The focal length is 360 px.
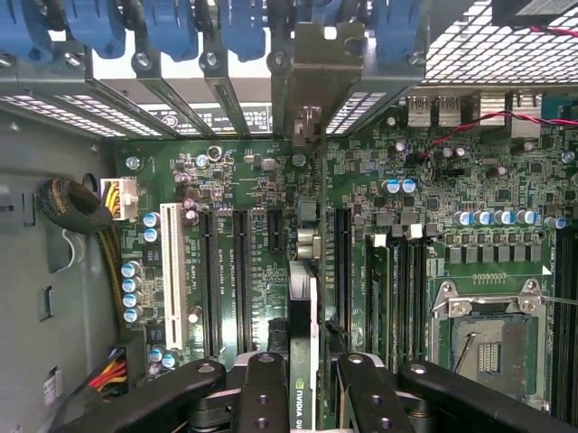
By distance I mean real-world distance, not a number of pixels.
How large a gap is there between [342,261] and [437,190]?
7.4 centimetres

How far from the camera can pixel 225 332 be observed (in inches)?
8.69

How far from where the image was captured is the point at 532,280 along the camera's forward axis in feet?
0.744

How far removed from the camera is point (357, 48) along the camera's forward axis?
0.105 metres

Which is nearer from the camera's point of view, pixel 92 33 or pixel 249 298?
pixel 92 33

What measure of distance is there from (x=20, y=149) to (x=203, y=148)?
0.094 m

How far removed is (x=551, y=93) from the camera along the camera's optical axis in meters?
0.195

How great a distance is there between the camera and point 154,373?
21.4cm

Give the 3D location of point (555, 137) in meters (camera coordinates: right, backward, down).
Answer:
(0.169, -0.222, -0.053)

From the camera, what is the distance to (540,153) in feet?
0.731

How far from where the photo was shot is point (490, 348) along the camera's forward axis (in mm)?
228

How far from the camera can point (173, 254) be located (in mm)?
207

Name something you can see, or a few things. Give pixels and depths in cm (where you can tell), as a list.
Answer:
- graphics card [302, 311]
- motherboard [235, 180]: 21.7 cm
- gpu [301, 360]

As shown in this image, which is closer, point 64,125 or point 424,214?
point 64,125

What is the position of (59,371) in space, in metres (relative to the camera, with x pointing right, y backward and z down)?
(-0.109, -0.167, 0.071)

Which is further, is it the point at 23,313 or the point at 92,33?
the point at 23,313

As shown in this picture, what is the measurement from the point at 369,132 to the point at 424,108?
3.4cm

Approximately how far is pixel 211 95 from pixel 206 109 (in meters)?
0.022
